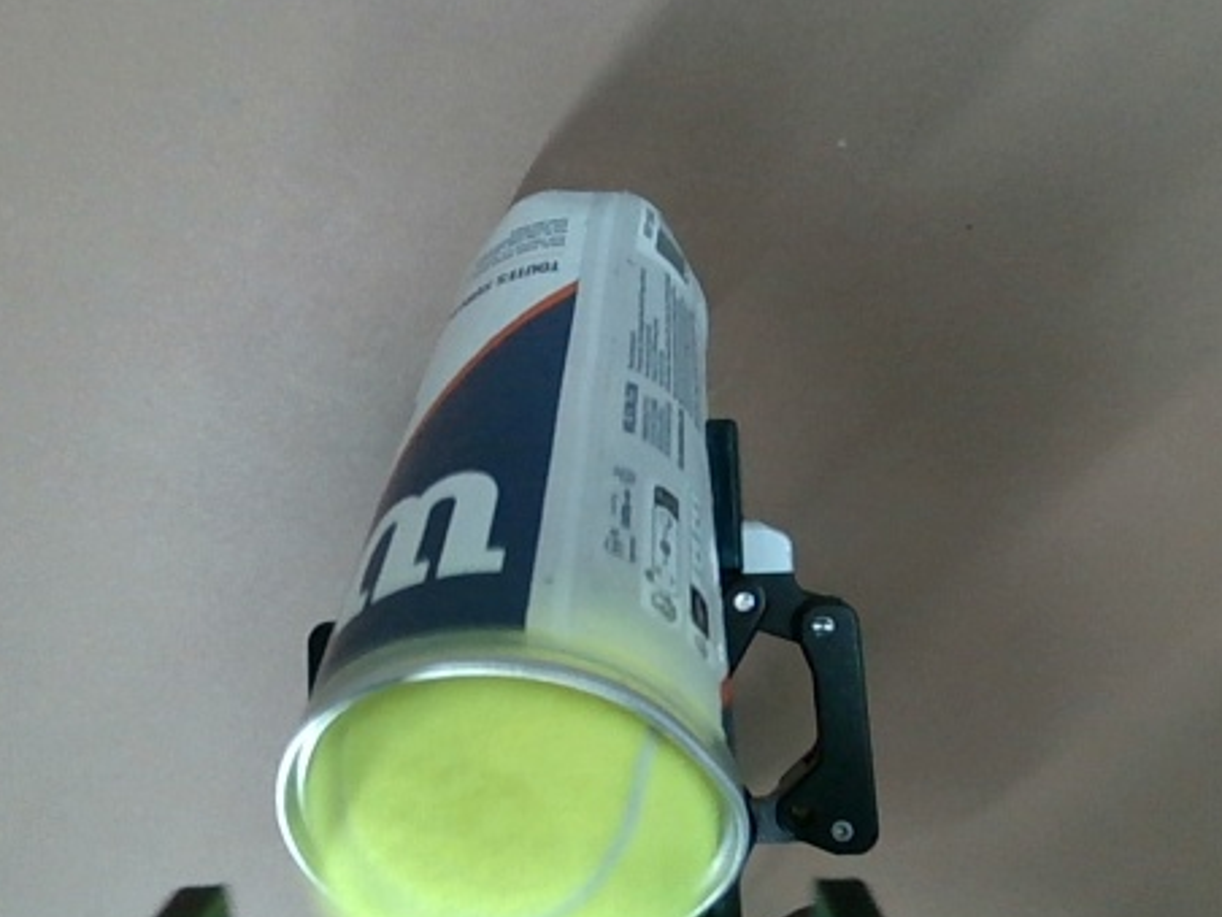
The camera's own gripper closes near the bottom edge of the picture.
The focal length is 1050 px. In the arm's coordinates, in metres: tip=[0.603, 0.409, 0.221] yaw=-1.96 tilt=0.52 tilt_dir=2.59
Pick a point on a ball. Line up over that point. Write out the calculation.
Ball: pixel (512, 858)
Where the gripper would land: (528, 878)
Gap right in the image: about -0.003 m
Gap up in the image: about 0.002 m
Image right, in the arm's axes = (cos(yaw), sin(yaw)) = (cos(-1.96), sin(-1.96)) = (-0.379, -0.925)
Image up, in the arm's axes = (-sin(yaw), cos(yaw)) = (0.925, -0.379)
Move = gap right * image right + gap up * image up = -0.003 * (-0.379, -0.925) + 0.002 * (0.925, -0.379) = (0.003, 0.002) m
Goal = tip + move = (0.603, 0.409) + (0.003, 0.002) = (0.606, 0.411) m
Distance to move = sqrt(0.003^2 + 0.002^2) = 0.004 m
Already lined up (within 0.02 m)? 0.004 < 0.02, so yes
